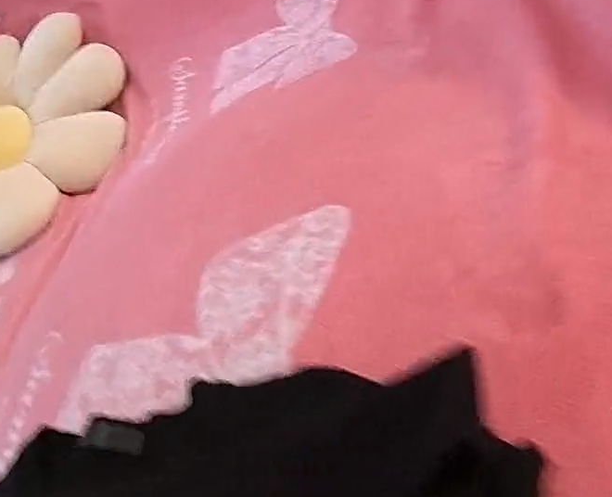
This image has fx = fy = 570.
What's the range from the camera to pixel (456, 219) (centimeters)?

30.7

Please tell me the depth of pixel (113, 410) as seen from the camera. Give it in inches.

12.8

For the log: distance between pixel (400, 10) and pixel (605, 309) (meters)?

0.529

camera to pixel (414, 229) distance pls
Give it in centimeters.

31.4

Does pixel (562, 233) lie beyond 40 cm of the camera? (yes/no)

no

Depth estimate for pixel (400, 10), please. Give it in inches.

25.4

